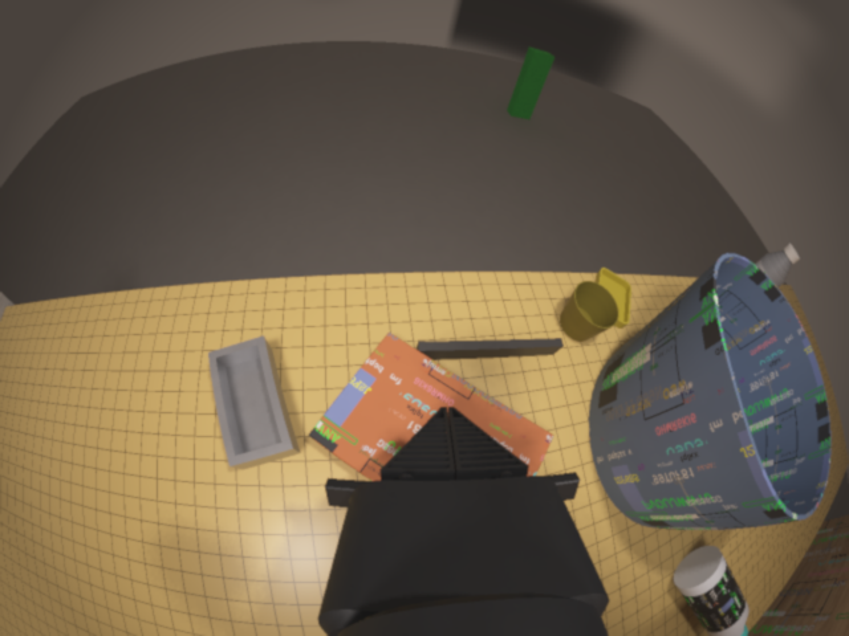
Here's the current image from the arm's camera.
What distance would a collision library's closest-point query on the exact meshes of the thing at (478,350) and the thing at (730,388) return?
4.9 centimeters

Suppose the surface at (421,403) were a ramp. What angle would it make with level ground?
0°

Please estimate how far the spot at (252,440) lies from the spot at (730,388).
30.5 centimeters

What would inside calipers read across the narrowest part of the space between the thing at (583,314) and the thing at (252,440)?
25.2 centimeters

